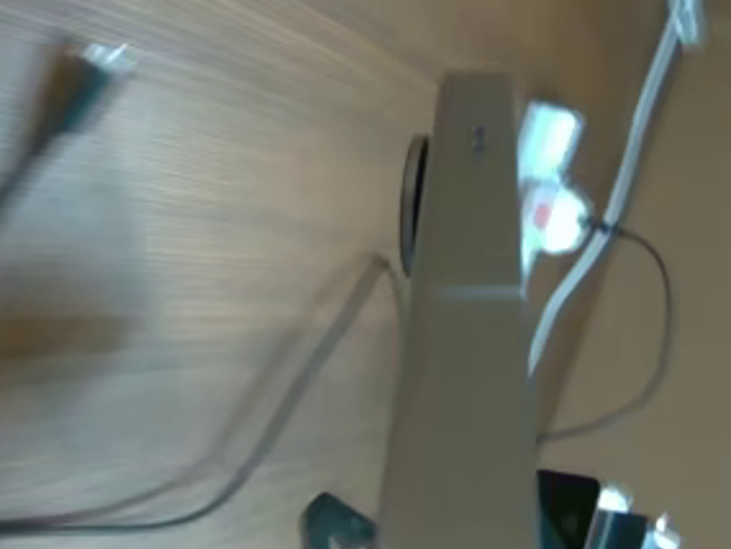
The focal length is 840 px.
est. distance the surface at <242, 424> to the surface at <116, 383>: 99mm
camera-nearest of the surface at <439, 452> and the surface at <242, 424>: The surface at <439, 452>
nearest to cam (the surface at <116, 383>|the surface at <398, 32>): The surface at <116, 383>
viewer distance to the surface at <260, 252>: 397mm
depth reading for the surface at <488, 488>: 73mm
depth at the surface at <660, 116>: 937mm
